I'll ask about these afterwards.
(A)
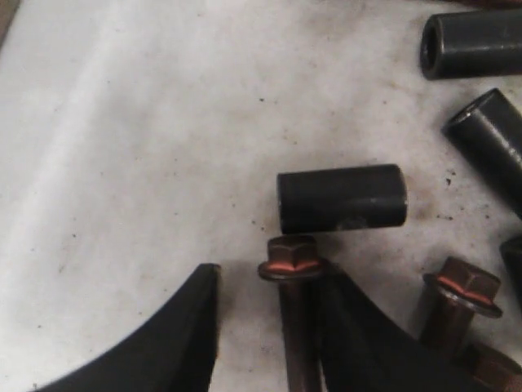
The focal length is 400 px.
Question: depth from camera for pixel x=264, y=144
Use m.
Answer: It's roughly 0.125 m from the lens.

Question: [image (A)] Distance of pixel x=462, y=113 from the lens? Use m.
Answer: Approximately 0.112 m.

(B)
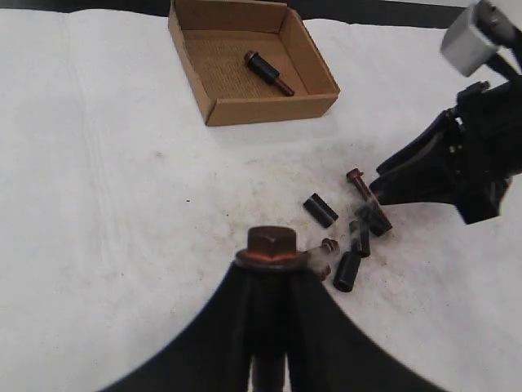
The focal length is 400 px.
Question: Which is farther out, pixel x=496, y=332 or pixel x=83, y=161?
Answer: Looks like pixel x=496, y=332.

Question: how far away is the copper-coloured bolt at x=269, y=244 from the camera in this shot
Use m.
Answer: About 0.106 m from the camera.

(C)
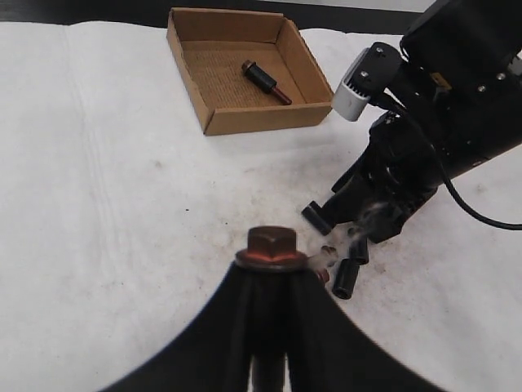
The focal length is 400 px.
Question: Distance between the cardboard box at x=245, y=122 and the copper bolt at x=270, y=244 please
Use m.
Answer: They're about 0.330 m apart.

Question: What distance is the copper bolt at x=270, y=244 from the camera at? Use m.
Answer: It's about 0.106 m away.

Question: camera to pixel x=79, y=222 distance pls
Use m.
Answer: Somewhere near 0.328 m.

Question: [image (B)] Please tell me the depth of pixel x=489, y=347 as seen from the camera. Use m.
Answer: Depth: 0.393 m.

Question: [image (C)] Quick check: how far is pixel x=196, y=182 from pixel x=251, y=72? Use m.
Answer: Approximately 0.169 m.

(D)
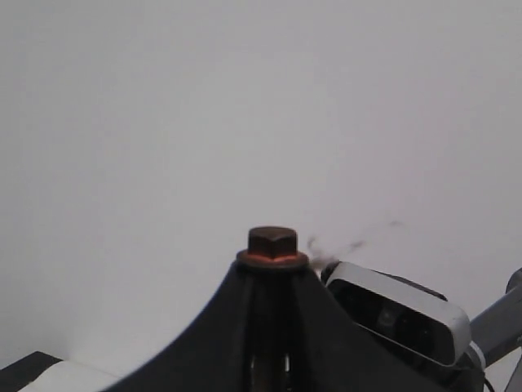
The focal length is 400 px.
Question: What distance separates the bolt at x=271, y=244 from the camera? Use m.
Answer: I'd estimate 0.106 m.

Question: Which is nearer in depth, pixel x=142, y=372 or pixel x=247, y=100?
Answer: Should be pixel x=142, y=372.

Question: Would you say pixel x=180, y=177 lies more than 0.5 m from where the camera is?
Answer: yes

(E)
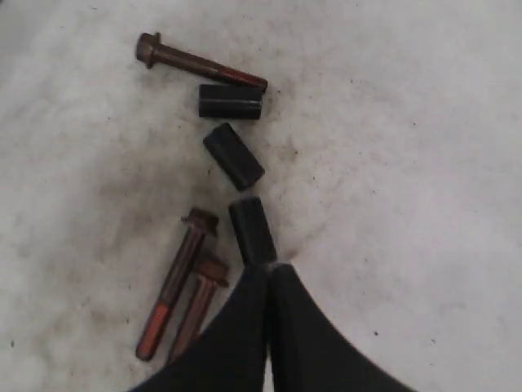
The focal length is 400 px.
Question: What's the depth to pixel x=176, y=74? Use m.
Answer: About 0.221 m from the camera.

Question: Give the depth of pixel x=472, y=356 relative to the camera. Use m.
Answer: Its depth is about 0.215 m.

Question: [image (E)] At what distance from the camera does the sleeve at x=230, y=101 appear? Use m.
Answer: It's 0.208 m away.

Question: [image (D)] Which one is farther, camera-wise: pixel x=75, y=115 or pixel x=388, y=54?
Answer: Pixel x=75, y=115 lies farther out.

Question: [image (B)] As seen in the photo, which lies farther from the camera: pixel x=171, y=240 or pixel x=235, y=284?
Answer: Pixel x=171, y=240 is more distant.

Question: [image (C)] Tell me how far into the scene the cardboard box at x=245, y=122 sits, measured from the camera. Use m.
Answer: Its depth is about 0.426 m.

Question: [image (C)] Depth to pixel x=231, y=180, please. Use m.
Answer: That's 0.403 m.

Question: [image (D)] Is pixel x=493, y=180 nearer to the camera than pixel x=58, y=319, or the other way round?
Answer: Pixel x=493, y=180 is nearer the lens.

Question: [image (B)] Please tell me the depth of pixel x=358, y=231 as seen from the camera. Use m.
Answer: It's roughly 0.396 m from the lens.

